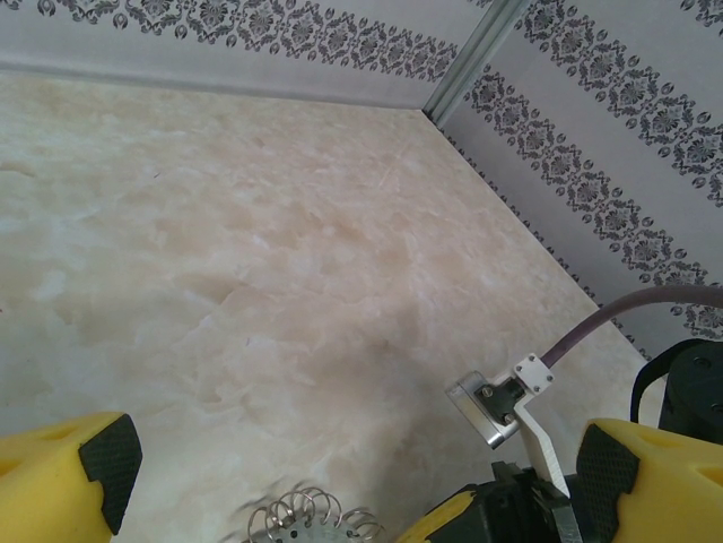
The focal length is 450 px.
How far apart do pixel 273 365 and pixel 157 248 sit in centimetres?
12.5

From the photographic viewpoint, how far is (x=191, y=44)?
0.479 metres

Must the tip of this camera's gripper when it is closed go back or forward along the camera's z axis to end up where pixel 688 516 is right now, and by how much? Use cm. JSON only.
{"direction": "back", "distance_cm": 2.9}

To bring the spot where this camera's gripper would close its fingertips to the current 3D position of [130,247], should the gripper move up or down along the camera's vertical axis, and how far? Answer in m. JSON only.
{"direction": "up", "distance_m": 0.055}

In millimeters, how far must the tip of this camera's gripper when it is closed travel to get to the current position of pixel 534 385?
180

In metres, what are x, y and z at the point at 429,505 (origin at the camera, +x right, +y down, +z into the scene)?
(0.053, 0.159, 0.306)

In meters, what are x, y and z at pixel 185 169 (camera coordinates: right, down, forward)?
(-0.152, -0.096, 0.399)

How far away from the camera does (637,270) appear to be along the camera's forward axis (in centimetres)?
64.9

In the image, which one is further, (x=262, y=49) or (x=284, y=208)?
(x=262, y=49)

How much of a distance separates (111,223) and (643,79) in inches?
26.76

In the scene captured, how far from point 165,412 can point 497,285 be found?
1.282 feet

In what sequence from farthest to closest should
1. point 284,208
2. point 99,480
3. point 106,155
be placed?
point 284,208, point 106,155, point 99,480

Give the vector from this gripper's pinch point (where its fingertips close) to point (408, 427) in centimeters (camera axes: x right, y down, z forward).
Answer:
(4.1, 8.1, 24.4)

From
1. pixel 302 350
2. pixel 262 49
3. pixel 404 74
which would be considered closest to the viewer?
pixel 302 350

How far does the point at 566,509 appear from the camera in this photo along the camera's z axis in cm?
20.8

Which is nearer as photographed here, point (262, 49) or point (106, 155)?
point (106, 155)

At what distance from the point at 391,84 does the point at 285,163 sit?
33.5 cm

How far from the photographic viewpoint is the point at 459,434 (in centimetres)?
35.7

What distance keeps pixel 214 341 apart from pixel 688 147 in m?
0.643

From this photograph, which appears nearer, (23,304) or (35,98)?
(23,304)

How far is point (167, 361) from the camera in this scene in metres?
0.283

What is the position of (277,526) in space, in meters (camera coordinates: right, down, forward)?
(-0.044, 0.144, 0.252)

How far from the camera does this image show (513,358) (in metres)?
0.453

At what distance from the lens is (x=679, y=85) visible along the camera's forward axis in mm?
577

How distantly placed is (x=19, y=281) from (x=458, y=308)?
1.209 ft

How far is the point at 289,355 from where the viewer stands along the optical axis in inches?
12.93

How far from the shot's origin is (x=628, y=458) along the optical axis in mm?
78
